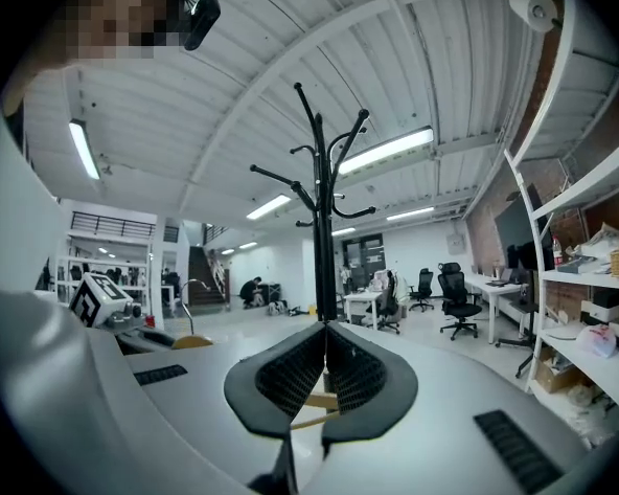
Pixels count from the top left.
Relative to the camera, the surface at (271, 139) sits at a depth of 1.80m.
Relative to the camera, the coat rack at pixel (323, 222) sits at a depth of 0.37m.
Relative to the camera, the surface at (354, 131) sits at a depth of 0.27m.
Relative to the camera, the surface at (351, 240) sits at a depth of 5.76m.
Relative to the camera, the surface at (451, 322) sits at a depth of 2.22m.
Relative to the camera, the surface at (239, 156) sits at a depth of 2.04m.
